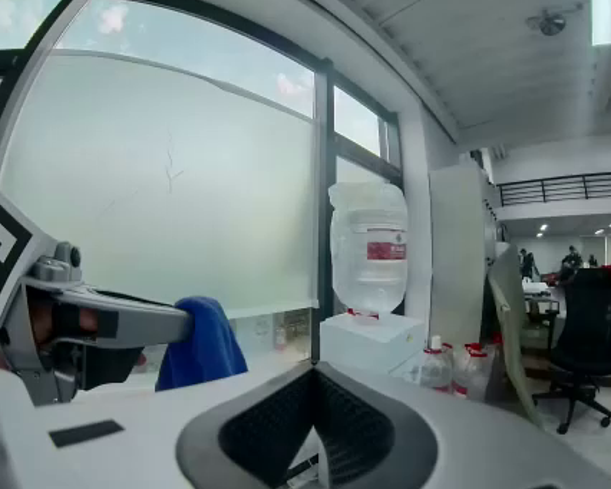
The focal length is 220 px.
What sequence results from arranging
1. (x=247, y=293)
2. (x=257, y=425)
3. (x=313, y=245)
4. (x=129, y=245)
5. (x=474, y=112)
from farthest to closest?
(x=474, y=112)
(x=313, y=245)
(x=247, y=293)
(x=129, y=245)
(x=257, y=425)

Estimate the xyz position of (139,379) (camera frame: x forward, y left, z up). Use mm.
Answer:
(807, 821, -639)

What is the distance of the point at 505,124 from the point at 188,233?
3510mm

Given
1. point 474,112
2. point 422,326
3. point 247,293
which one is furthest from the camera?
point 474,112

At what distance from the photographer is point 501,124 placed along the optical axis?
1957 millimetres

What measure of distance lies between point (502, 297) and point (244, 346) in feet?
5.48

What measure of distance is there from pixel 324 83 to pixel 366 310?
59.91 inches

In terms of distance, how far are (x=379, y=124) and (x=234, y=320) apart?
7.178ft

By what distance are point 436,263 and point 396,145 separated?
46.08 inches

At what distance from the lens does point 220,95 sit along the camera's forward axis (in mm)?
989

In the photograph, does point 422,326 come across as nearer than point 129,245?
Yes

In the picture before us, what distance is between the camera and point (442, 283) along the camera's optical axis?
1506 millimetres

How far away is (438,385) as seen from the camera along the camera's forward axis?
42.45 inches

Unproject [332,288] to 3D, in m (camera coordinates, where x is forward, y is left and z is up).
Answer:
(1.242, -0.155, -0.261)

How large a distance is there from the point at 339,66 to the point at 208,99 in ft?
3.73

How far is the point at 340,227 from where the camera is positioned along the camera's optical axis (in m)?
0.70

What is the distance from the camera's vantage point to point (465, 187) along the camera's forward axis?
4.626ft

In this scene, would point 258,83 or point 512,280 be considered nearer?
point 258,83

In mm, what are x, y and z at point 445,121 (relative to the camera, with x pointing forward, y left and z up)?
(2074, -1606, 1477)

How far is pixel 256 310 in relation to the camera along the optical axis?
1075mm

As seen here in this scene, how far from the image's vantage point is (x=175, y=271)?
33.70 inches

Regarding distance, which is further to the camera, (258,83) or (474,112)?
(474,112)

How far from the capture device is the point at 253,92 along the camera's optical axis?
1106 mm
